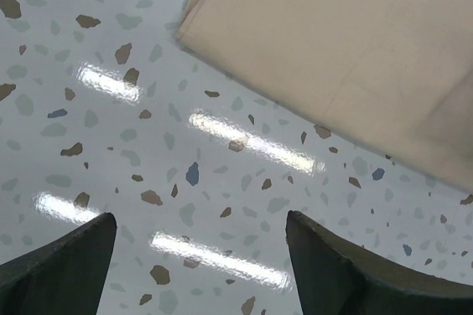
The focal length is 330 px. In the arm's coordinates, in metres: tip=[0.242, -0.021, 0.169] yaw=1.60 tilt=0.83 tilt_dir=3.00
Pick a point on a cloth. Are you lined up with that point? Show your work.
Cloth: at (366, 45)
Spot straight below the gripper: (175, 185)
Gap right in the picture ≈ 0.181 m
Gap up in the picture ≈ 0.136 m
Picture right, in the arm's axes = (cos(yaw), sin(yaw)) = (cos(1.60), sin(1.60)) = (-0.029, 1.000)
Picture up, in the arm's axes = (-sin(yaw), cos(yaw)) = (-1.000, -0.029)
Move = gap right × picture right + gap up × picture up = 0.181 × (-0.029, 1.000) + 0.136 × (-1.000, -0.029) = (-0.141, 0.177) m
New position = tip + move = (0.242, -0.021) + (-0.141, 0.177) = (0.101, 0.156) m
Length of the move = √((-0.141)² + 0.177²) = 0.226 m
Lined up (within 0.02 m)? 0.226 ≥ 0.02, so no
